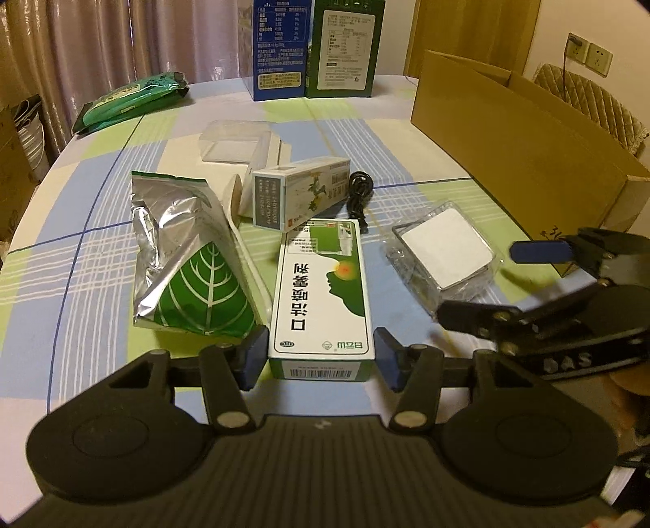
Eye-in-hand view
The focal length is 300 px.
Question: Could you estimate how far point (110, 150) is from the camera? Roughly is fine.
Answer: Its depth is about 0.34 meters.

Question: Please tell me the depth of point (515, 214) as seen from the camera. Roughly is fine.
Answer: About 0.29 meters.

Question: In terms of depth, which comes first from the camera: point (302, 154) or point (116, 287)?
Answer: Point (116, 287) sits closer.

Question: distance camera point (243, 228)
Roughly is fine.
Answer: Depth: 0.25 meters.

